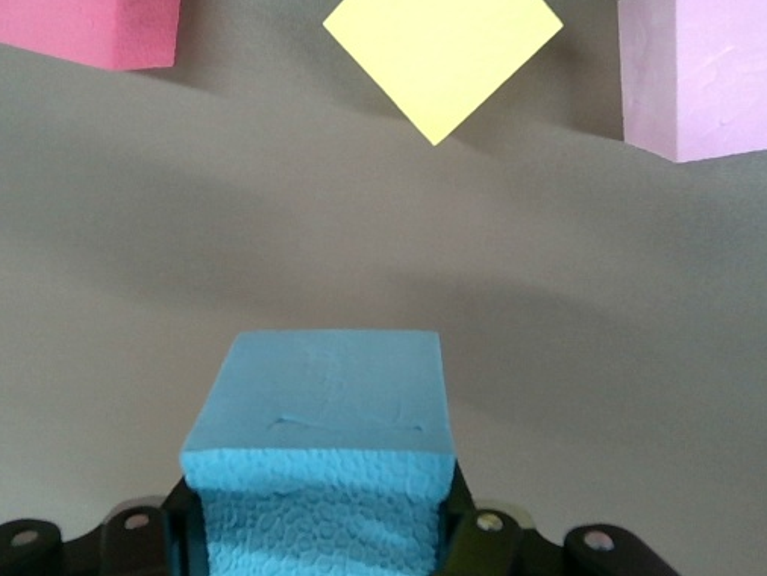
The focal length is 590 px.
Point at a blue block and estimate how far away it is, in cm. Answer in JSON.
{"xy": [319, 450], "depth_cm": 12.2}
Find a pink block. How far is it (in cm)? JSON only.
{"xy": [732, 62], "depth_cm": 20.6}
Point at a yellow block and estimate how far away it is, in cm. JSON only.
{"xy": [443, 21], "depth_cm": 20.5}
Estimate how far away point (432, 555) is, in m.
0.127
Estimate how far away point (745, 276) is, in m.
0.291
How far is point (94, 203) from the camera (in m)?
0.306
